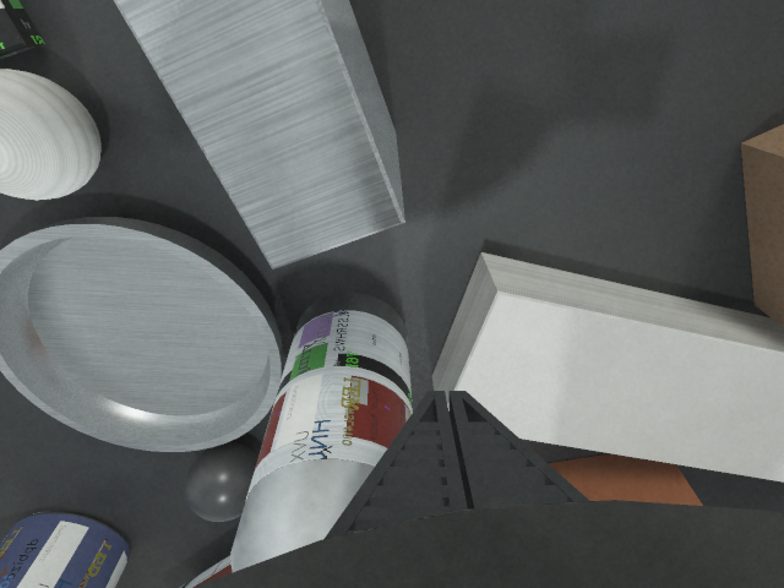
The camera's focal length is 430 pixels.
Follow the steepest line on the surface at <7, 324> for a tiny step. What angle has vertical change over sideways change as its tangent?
approximately 78 deg
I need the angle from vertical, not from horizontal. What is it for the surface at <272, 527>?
approximately 25 deg
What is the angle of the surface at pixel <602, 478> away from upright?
approximately 0 deg
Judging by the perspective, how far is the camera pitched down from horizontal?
approximately 58 deg
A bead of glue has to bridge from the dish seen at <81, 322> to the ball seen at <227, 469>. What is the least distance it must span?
approximately 8 mm
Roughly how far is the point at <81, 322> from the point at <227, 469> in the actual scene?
approximately 99 mm
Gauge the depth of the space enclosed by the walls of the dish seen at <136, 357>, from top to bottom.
approximately 16 mm
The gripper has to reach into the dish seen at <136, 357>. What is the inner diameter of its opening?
approximately 115 mm
